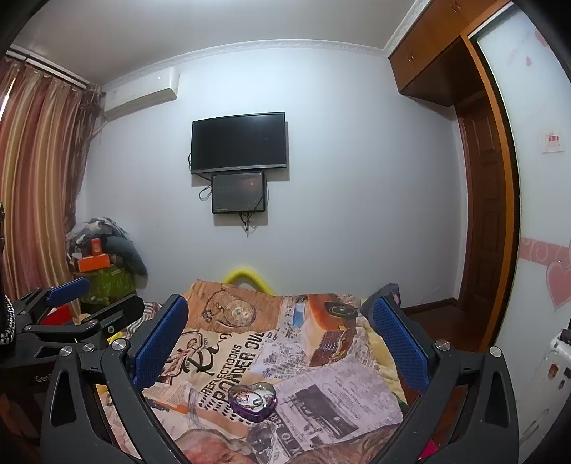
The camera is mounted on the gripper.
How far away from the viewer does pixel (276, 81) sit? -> 58.7 inches
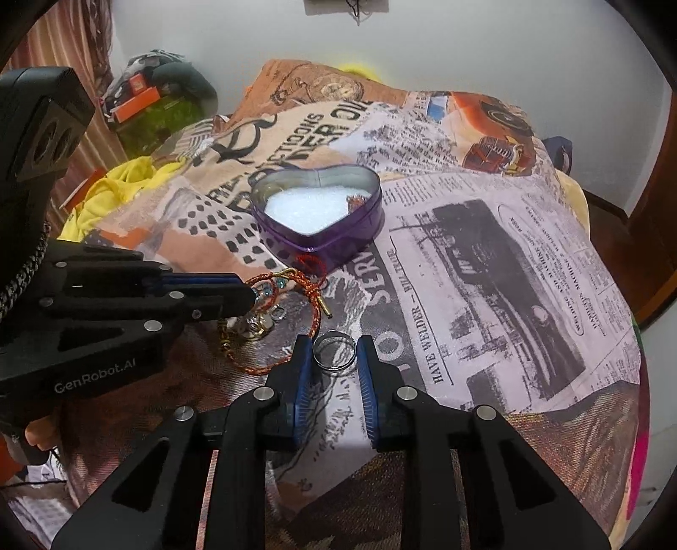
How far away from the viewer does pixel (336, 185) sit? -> 8.1 inches
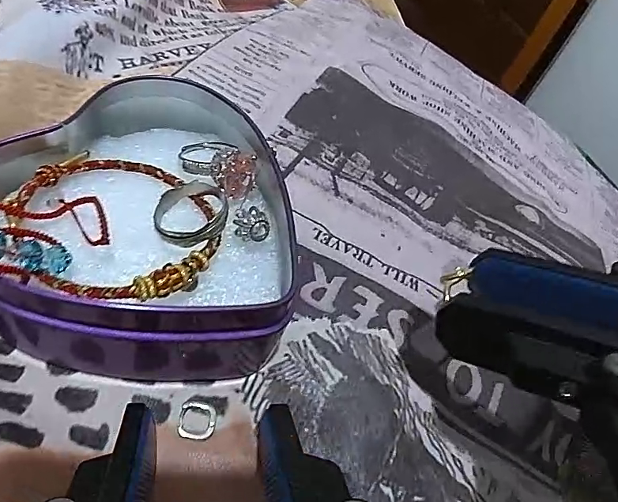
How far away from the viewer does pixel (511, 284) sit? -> 5.0 inches
